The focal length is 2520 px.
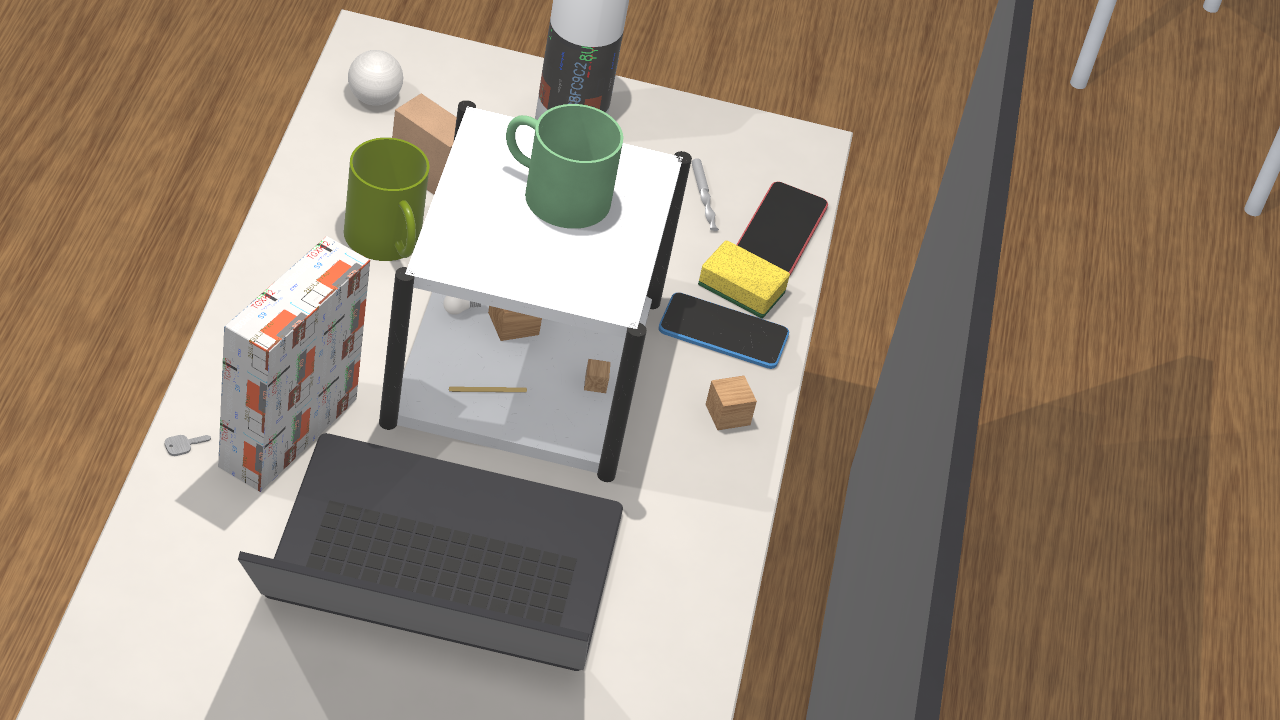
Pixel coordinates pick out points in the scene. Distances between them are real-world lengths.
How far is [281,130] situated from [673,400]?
1331 millimetres

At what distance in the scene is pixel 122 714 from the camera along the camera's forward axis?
239.8 cm

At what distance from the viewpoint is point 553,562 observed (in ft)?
8.49

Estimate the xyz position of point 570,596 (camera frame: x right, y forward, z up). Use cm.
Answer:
(-7.1, 256.2, -24.1)

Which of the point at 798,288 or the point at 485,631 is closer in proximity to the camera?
the point at 485,631

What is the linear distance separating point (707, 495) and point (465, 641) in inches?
13.55

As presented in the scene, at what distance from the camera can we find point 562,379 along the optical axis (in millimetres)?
2765

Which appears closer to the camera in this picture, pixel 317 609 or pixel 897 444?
pixel 317 609

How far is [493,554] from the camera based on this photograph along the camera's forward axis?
8.478 feet

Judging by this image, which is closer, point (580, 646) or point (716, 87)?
point (580, 646)

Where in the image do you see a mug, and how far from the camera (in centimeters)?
[570, 164], 256.3 centimeters

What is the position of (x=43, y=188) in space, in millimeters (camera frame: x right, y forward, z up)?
(-888, 3745, 255)

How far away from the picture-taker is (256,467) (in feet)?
8.49

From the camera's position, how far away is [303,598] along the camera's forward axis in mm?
2470

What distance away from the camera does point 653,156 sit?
2725 mm

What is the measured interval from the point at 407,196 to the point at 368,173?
3.71 inches

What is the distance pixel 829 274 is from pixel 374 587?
5.515 feet

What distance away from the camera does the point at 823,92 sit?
4.17 m
